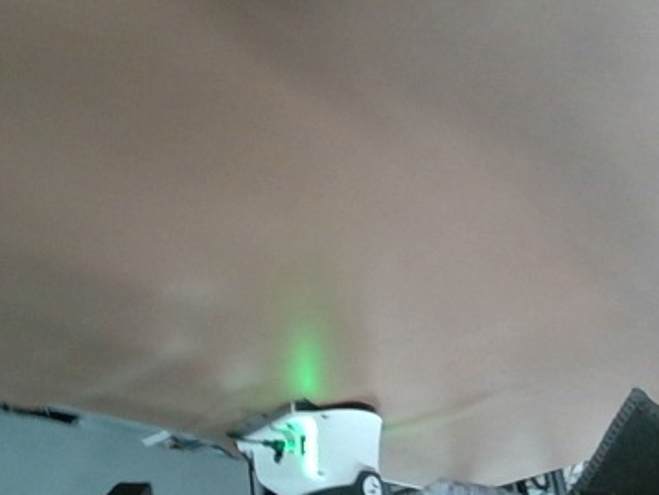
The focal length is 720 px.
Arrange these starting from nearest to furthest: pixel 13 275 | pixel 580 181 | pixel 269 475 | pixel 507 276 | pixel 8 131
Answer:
pixel 8 131
pixel 580 181
pixel 13 275
pixel 507 276
pixel 269 475

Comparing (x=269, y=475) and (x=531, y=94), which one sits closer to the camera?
(x=531, y=94)

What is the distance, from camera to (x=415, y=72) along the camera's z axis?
48.1cm

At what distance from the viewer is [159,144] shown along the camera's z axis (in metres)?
0.524

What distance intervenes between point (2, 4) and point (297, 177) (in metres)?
0.231

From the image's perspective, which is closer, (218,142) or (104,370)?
(218,142)

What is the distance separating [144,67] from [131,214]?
6.35 inches

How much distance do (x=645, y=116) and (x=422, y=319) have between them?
35.4cm

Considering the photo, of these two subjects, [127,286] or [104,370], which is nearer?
[127,286]

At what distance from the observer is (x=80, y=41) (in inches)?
17.39

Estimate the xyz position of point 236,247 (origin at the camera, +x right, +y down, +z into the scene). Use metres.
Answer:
(-0.080, 0.000, 0.644)

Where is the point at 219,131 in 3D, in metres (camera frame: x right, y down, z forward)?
(-0.076, -0.082, 0.516)

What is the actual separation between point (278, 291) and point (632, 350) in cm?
53.1

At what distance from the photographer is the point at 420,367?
0.919 m

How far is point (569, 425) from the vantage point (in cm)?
121.9

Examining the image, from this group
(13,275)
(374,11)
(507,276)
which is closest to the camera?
(374,11)

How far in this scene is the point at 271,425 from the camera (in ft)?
3.368

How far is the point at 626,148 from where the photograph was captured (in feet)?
1.859

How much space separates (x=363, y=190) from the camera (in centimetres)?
58.9

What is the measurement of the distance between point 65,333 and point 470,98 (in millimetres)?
485

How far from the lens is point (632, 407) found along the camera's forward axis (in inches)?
9.29

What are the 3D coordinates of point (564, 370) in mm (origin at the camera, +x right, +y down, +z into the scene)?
(334, 176, 984)

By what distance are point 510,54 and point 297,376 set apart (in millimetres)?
551
